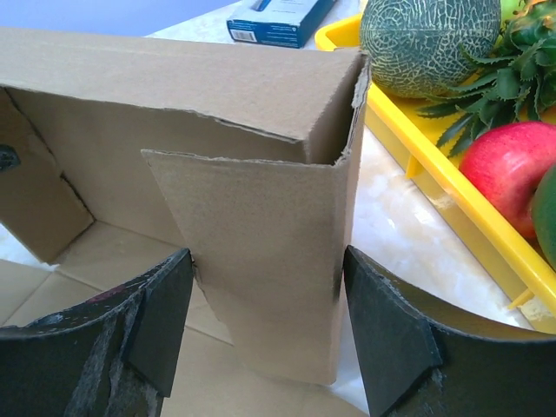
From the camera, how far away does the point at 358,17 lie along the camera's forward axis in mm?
356

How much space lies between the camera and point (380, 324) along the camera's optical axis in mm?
99

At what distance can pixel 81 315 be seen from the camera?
0.077m

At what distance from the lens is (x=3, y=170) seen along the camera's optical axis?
0.234 meters

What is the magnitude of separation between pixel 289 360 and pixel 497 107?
242 millimetres

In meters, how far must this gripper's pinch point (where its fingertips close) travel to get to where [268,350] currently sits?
0.067

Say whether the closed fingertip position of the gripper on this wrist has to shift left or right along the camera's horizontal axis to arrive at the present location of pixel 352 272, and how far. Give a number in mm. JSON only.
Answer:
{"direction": "right", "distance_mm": 33}

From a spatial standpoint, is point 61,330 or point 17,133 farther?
point 17,133

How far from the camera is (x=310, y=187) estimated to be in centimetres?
9.5

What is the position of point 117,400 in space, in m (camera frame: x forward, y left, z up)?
(0.075, 0.036, -0.042)

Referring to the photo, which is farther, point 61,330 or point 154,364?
point 154,364

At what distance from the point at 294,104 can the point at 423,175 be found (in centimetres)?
20.1

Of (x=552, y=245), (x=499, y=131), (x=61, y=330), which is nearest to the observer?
(x=61, y=330)

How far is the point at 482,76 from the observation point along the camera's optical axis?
286 millimetres

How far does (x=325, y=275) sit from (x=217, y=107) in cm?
6.9

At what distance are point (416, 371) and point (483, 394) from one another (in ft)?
0.065

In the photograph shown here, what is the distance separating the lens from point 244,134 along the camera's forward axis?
104 mm

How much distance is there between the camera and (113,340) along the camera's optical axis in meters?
0.073

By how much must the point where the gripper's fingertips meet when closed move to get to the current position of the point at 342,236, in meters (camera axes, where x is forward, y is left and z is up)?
(-0.037, -0.025, 0.012)

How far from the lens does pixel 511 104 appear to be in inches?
10.29

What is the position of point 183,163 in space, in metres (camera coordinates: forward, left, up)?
(0.103, 0.029, 0.014)

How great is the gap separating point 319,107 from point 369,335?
0.075 metres

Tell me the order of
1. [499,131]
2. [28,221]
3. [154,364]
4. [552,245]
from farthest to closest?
[28,221], [499,131], [552,245], [154,364]

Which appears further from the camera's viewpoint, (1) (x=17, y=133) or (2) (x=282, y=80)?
(1) (x=17, y=133)

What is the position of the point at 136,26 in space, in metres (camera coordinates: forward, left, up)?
(0.590, 0.247, 0.324)

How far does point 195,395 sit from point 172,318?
0.148 meters

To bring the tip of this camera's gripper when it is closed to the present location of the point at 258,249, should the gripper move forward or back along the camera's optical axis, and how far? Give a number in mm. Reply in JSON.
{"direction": "back", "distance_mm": 26}
